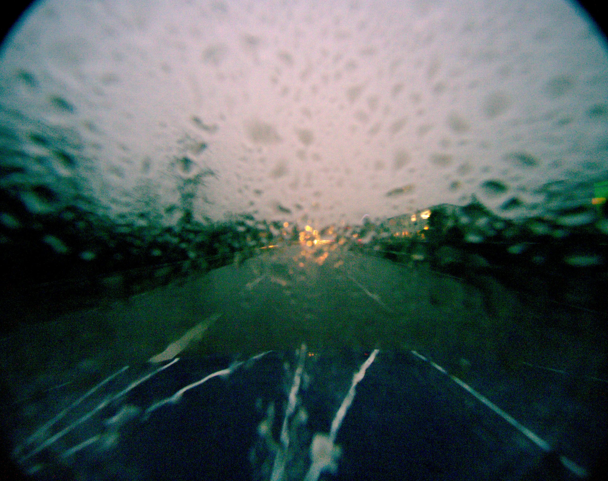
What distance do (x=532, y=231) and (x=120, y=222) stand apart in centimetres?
6414

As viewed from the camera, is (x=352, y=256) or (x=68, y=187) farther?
(x=68, y=187)

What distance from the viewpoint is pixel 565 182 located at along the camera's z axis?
45578mm

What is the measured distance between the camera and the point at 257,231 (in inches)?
2580

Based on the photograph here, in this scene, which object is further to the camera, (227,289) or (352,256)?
(352,256)

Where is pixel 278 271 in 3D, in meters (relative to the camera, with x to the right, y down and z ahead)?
(-1.49, 1.58, 11.91)

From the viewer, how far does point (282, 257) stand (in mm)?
20778

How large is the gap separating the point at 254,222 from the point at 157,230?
27.6m

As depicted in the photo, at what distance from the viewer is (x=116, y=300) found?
6964 millimetres

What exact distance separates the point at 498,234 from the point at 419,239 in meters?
16.5

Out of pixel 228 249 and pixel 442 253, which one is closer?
pixel 442 253

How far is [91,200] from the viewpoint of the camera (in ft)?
110

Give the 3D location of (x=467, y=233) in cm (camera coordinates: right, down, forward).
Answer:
(2172, -121, 2860)

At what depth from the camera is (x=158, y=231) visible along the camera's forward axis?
60.1 m

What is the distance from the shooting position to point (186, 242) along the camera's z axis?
85.1 feet

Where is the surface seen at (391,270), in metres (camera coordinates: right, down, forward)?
(4.27, 1.38, 10.55)

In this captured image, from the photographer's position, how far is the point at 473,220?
61.5m

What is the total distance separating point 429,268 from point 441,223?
60.3 meters

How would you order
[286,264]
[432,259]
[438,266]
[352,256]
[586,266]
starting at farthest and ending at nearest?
[352,256] > [286,264] > [432,259] > [438,266] > [586,266]

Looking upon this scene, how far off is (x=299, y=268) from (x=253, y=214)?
54744 mm

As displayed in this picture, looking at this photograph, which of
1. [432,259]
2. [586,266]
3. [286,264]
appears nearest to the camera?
[586,266]

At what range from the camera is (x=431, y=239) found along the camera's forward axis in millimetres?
36070

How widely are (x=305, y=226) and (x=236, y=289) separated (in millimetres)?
4930
